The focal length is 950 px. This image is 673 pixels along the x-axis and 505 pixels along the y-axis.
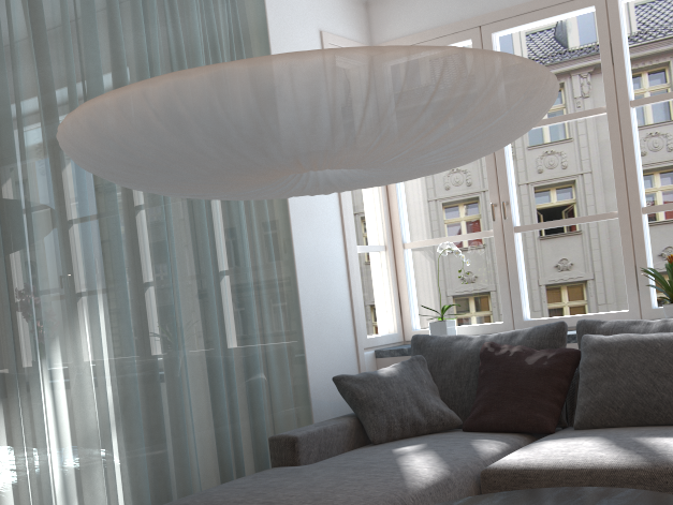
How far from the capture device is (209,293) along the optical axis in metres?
4.14

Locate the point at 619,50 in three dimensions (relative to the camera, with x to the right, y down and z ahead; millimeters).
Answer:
(1401, -995, 4700)

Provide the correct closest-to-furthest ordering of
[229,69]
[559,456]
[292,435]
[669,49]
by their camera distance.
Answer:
[229,69] < [559,456] < [292,435] < [669,49]

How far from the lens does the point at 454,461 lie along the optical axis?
3.55 metres

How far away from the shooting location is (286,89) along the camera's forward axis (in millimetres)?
2196

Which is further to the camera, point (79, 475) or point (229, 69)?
point (79, 475)

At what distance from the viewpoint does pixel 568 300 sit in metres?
62.3

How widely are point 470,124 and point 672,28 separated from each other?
6058 cm

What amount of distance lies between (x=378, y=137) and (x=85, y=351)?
1666 mm

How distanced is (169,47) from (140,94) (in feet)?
6.37

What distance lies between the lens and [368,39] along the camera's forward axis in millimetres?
5520

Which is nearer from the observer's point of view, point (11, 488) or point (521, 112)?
point (521, 112)

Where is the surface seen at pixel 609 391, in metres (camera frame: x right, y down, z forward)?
(1.13, 0.58, 3.86)

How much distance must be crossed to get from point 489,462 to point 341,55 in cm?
203

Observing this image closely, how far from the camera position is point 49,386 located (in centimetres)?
339

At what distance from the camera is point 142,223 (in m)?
3.87

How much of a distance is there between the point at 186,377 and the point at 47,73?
1.31 metres

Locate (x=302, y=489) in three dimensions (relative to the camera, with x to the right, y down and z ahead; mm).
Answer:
(-120, 831, 3290)

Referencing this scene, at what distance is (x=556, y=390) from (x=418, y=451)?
27.4 inches

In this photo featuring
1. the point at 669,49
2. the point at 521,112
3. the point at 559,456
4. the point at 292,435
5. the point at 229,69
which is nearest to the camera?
the point at 229,69

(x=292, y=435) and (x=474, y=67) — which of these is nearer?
(x=474, y=67)

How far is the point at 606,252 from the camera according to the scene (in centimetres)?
6084

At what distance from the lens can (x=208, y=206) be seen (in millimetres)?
4209
